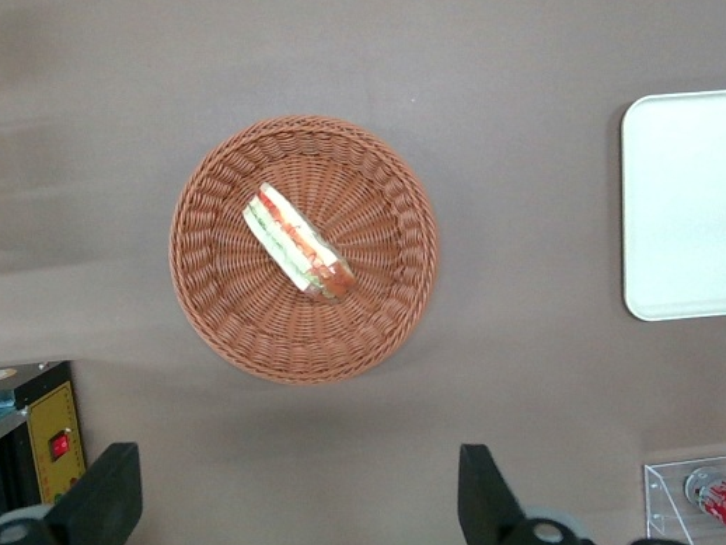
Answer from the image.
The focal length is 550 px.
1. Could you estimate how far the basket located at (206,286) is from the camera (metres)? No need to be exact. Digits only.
0.62
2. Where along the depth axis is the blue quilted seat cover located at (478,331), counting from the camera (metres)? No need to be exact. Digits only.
no blue quilted seat cover in this image
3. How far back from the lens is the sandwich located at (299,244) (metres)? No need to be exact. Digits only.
0.54
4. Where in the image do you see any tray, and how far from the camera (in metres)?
(714,203), 0.66 m
